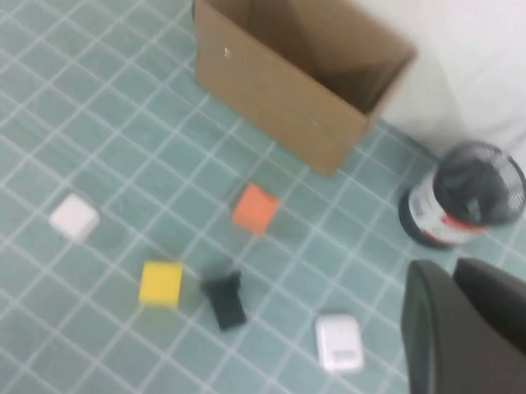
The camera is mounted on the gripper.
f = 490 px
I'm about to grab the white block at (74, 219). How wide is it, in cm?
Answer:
Around 4.0 cm.
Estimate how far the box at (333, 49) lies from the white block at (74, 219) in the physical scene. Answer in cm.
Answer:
Around 32.9 cm.
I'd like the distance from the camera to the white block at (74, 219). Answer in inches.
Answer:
Around 19.5 in.
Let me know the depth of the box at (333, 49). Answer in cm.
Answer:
Around 54.7 cm.
